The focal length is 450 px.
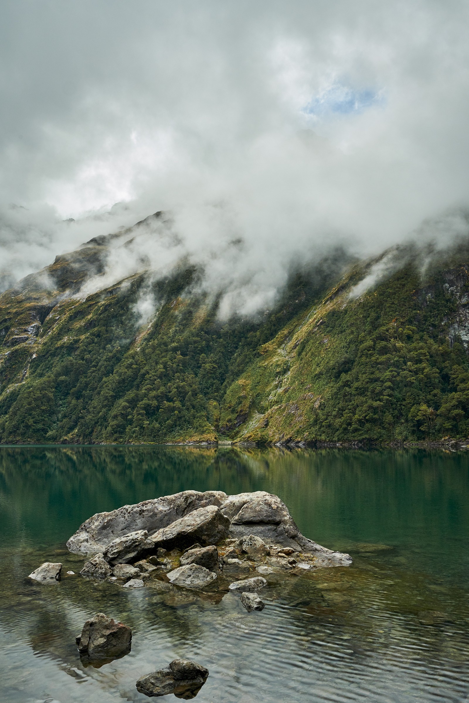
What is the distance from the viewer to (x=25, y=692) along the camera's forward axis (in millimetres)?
15680

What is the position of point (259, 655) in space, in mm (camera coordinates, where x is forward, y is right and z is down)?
(18125, 988, 12158)

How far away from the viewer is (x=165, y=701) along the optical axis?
590 inches

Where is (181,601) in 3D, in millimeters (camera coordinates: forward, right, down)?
(25531, -2990, 14078)

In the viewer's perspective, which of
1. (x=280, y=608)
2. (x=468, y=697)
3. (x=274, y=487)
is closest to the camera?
(x=468, y=697)

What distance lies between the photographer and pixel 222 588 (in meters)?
27.9

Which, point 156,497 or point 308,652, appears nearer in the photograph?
point 308,652

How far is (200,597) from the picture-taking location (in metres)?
26.3

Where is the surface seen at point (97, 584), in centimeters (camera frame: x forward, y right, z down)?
(2944, -890, 1509)

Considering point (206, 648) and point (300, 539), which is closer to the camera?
point (206, 648)

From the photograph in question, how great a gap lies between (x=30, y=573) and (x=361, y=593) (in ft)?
72.4

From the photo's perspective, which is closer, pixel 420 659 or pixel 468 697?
pixel 468 697

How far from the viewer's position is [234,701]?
14695 mm

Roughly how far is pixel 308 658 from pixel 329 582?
11.1m

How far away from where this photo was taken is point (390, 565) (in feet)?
104

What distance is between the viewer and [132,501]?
203 ft

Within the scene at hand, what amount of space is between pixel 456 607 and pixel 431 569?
26.0 feet

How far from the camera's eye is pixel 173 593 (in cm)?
2727

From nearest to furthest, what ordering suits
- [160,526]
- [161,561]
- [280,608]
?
1. [280,608]
2. [161,561]
3. [160,526]

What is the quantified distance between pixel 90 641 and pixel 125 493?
53302 millimetres

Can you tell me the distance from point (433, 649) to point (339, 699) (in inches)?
223

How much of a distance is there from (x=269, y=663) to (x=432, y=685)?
5.77 metres

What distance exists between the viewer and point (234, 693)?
15258 millimetres
